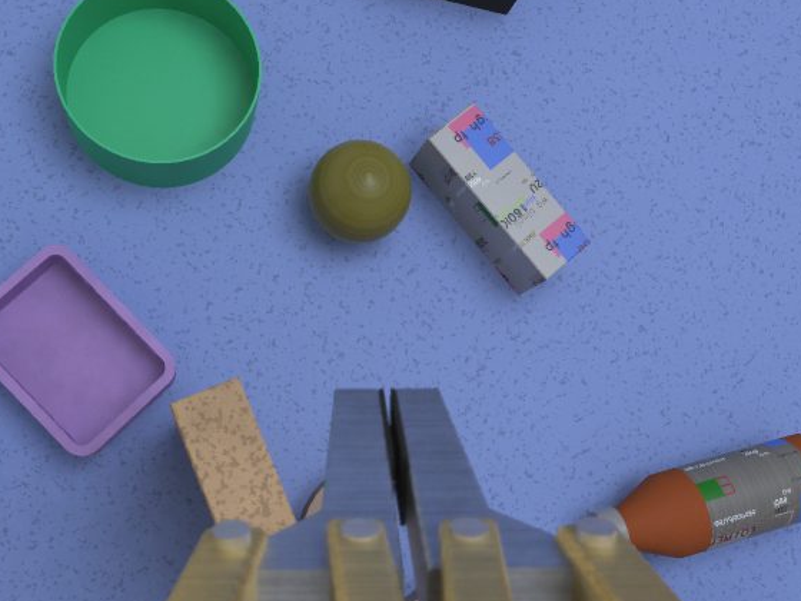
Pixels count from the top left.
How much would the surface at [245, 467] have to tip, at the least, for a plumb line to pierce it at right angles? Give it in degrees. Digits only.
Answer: 0
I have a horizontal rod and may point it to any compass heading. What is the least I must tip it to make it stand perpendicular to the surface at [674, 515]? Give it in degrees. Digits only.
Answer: 64
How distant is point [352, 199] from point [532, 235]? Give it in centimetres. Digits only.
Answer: 11.8
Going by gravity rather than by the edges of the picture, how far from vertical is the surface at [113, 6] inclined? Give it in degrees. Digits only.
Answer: 0
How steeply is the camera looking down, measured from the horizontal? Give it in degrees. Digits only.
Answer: 74
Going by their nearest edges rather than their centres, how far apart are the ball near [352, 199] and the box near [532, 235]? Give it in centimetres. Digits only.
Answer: 1.8
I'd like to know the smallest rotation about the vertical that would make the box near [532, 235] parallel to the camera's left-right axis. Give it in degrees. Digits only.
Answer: 49
